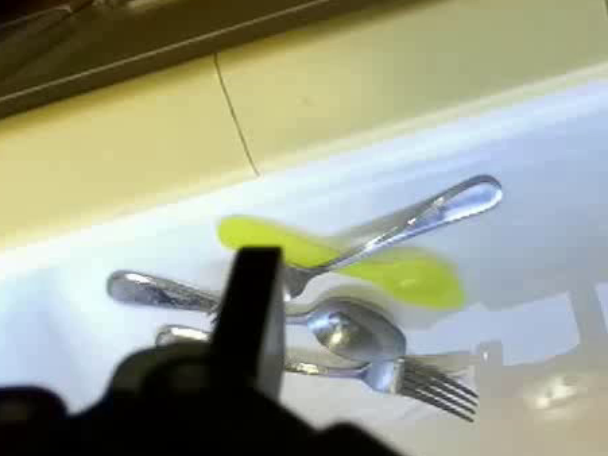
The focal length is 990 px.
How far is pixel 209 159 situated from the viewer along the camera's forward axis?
414 mm

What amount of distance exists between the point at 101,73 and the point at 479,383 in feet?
1.101

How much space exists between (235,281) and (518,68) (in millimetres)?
273

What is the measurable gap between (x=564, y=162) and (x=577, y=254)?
0.061 meters

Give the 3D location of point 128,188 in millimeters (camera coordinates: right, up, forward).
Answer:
(-73, 17, 421)

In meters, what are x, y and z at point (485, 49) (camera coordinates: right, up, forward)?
(0.073, 0.071, 0.387)

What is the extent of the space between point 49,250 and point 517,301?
309 mm

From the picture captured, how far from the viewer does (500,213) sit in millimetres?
604

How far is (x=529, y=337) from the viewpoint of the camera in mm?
635

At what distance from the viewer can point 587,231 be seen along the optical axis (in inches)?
23.76

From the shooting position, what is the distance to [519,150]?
0.588 metres

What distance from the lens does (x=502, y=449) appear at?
671 mm

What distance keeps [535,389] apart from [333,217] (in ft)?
0.587

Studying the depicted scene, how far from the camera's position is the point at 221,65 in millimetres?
399

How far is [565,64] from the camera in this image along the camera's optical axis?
38.7 cm

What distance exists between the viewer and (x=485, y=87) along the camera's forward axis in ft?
1.290

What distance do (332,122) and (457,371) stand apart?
0.973 feet

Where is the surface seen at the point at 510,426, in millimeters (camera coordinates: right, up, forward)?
(139, -133, 663)
